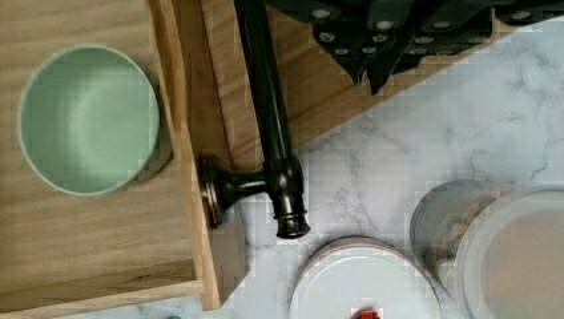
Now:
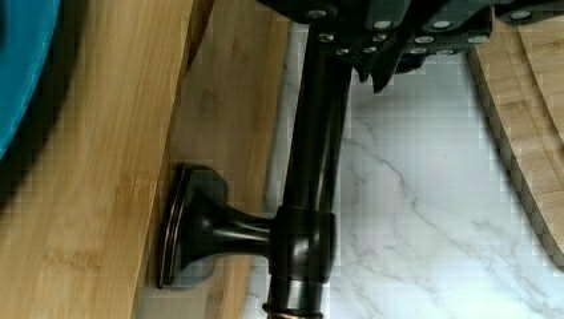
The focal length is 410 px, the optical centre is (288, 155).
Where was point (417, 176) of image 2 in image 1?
[85, 170]
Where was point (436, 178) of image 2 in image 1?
[95, 168]
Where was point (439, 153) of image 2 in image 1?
[91, 153]
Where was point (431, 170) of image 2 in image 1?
[91, 164]
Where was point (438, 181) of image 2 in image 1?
[96, 169]
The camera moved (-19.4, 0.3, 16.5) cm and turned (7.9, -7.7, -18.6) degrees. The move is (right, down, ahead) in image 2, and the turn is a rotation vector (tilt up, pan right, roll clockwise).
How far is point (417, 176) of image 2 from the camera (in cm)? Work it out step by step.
In image 1: (85, 170)
Lens distortion: small
Corrected for the turn = (85, 170) rotated by (-7.9, 7.7, 18.6) degrees = (145, 170)
Shift in x = 145 − 417 = -272 px
Pixels from centre = 145 − 288 = -143 px
Depth = (focal length × move right − pixels from centre × move ahead) ÷ shift = (410 × (-19.4) − (-143) × 16.5) ÷ (-272) = (-7954 − (-2359.5)) ÷ (-272) = -5594.5 ÷ (-272) = 20.6 cm
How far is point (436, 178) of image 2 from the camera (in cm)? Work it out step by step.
In image 1: (95, 168)
Lens distortion: small
Corrected for the turn = (95, 168) rotated by (-7.9, 7.7, 18.6) degrees = (154, 171)
Shift in x = 154 − 436 = -282 px
Pixels from centre = 154 − 288 = -134 px
Depth = (focal length × move right − pixels from centre × move ahead) ÷ shift = (410 × (-19.4) − (-134) × 16.5) ÷ (-282) = (-7954 − (-2211)) ÷ (-282) = -5743 ÷ (-282) = 20.4 cm
